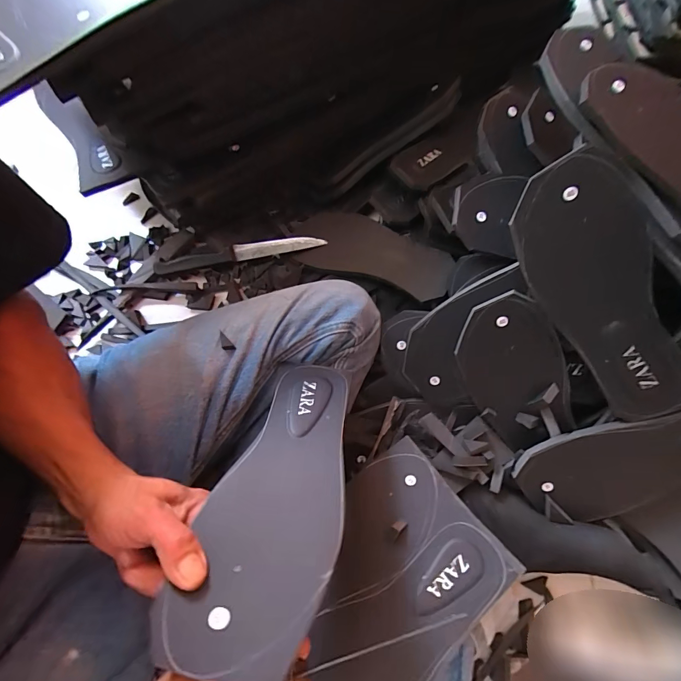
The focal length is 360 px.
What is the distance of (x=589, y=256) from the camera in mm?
328

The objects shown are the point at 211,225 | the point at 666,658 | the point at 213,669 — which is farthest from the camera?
the point at 211,225

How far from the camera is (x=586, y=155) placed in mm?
297

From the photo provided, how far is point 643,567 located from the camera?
35.9 cm

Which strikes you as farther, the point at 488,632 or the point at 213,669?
the point at 488,632

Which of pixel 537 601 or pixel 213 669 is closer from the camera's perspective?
pixel 213 669

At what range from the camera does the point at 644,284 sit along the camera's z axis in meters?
0.32

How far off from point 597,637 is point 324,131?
2.386ft

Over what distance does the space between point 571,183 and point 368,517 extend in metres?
0.37

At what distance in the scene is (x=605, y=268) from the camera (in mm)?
326

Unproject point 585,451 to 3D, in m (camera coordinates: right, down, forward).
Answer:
(0.256, 0.117, 0.370)

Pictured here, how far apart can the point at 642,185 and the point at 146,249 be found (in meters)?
0.64

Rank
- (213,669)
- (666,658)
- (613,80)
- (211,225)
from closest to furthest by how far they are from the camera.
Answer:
1. (213,669)
2. (613,80)
3. (666,658)
4. (211,225)

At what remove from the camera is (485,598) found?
324 millimetres

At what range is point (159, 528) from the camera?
232 millimetres

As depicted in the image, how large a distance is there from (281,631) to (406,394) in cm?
28.1

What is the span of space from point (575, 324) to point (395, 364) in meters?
0.20

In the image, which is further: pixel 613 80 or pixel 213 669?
pixel 613 80

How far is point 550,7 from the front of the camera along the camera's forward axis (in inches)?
25.51

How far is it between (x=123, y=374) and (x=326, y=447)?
0.24 m

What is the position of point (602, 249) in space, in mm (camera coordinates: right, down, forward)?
(235, -81, 322)

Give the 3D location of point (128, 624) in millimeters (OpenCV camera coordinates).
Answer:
(-176, 236, 304)

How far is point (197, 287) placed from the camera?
566 millimetres
